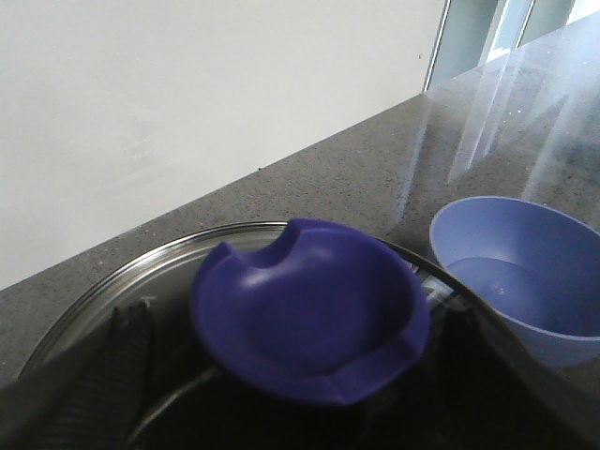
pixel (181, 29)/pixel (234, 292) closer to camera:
Pixel (234, 292)
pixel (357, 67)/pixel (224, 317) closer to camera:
Pixel (224, 317)
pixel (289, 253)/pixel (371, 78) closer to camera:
Pixel (289, 253)
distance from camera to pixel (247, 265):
5.0 inches
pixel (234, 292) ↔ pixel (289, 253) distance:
0.8 inches
